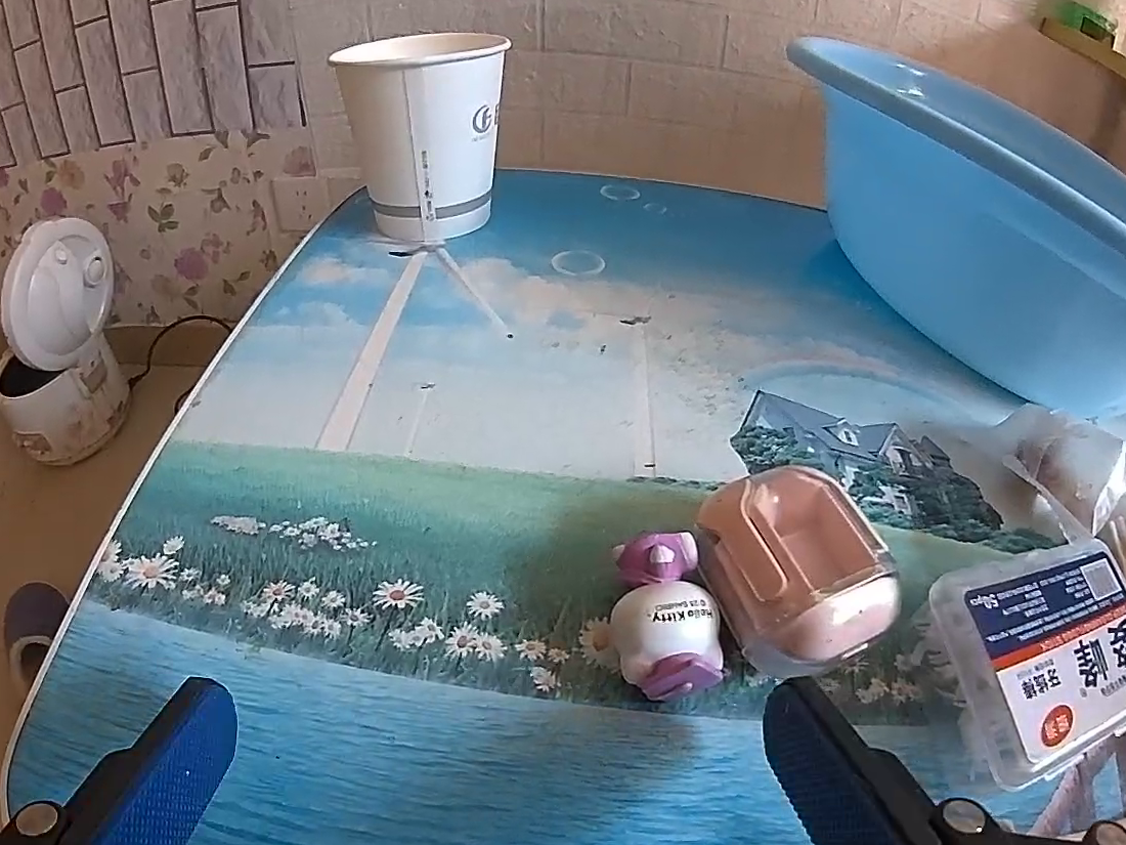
In image pixels, stepping by dx = x of the small Hello Kitty bottle seen at <662, 626> minus x of the white paper cup moves you which way, left or right? right
To tow the smooth light-blue plastic basin seen at <998, 233> further from the centre of the photo, which side of it should the rope be tied to, right or left? right
To bring the camera into contact with one of the small Hello Kitty bottle seen at <662, 626> or the white paper cup, which needs less travel? the small Hello Kitty bottle
If the items were numbered upward starting from the bottom of the picture, which of the white paper cup or the small Hello Kitty bottle seen at <662, 626> gets the smaller number? the small Hello Kitty bottle
Making a collage where they overlap and the real depth order is kept, which of the small Hello Kitty bottle seen at <662, 626> or the white paper cup goes in front? the small Hello Kitty bottle
After a quarter turn clockwise, is the small Hello Kitty bottle seen at <662, 626> above or below the white paper cup? below
